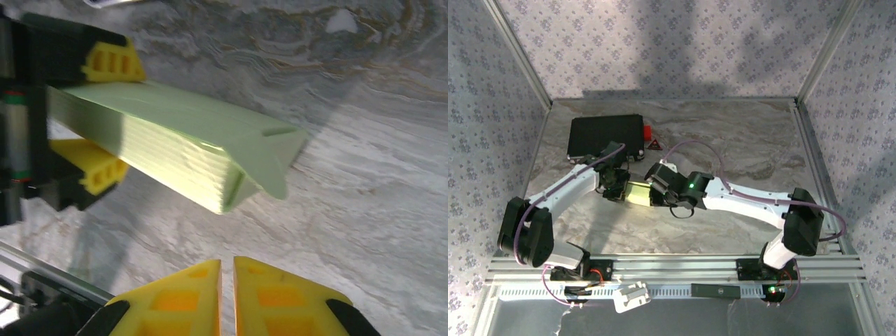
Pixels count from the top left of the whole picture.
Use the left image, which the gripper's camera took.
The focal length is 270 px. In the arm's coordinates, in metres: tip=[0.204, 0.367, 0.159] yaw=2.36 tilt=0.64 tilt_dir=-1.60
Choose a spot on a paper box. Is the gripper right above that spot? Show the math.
Paper box: at (175, 130)
Where the gripper would land: (305, 212)
Gap right in the picture ~ -0.026 m
Gap up in the picture ~ 0.052 m
Picture right, in the arm's axes = (cos(yaw), sin(yaw)) = (cos(2.36), sin(2.36)) = (-0.710, 0.704)
Picture up, in the arm's axes = (-sin(yaw), cos(yaw)) = (-0.704, -0.710)
Move = gap right * picture right + gap up * picture up = -0.026 * (-0.710, 0.704) + 0.052 * (-0.704, -0.710) = (-0.018, -0.055) m
New position = tip + move = (0.204, 0.367) + (-0.018, -0.055) = (0.186, 0.312) m
Distance to move = sqrt((-0.018)**2 + (-0.055)**2) = 0.058 m
Lined up (within 0.02 m)? 0.058 >= 0.02, so no
